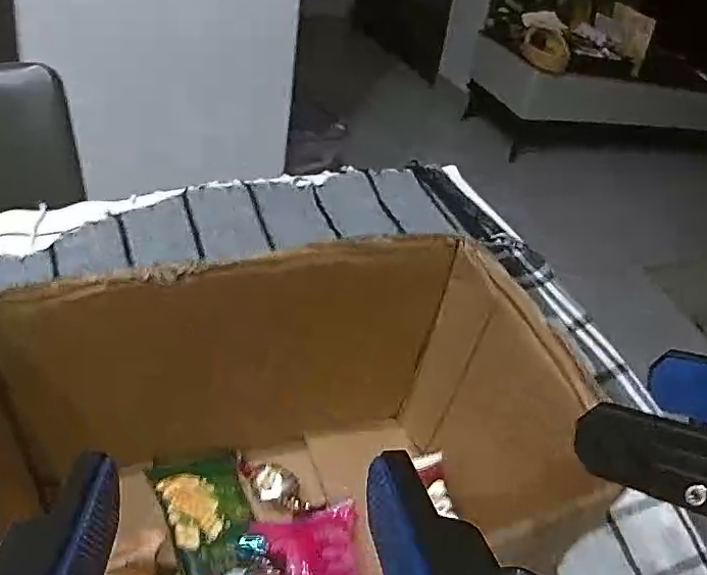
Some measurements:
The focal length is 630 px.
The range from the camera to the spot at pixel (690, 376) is 16.7 centimeters.
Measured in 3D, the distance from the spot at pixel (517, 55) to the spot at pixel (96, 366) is 224.3 centimeters.
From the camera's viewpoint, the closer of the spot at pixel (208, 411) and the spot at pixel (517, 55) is the spot at pixel (208, 411).
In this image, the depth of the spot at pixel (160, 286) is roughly 24.9 centimeters.
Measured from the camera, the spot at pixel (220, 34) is 124.4 centimeters away.
